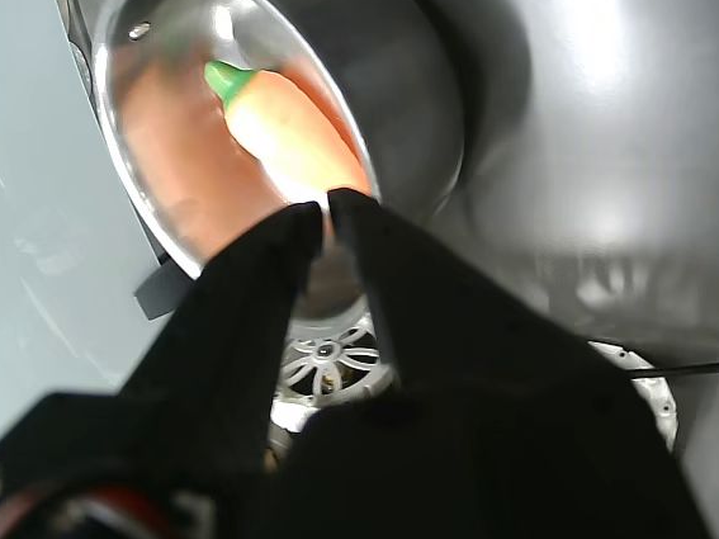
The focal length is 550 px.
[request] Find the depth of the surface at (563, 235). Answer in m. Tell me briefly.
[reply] Somewhere near 0.279 m.
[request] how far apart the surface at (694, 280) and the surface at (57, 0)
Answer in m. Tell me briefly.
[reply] approx 0.635 m
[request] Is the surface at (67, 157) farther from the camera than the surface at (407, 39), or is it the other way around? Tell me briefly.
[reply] The surface at (67, 157), it's more distant.
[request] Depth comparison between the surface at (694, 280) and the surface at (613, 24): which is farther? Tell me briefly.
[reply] It's the surface at (694, 280).
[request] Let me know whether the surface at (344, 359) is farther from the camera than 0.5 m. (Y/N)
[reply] N
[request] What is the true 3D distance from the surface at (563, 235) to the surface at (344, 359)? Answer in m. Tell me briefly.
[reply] Approximately 0.174 m.
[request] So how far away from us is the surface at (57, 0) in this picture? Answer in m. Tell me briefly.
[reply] Estimated at 0.465 m.
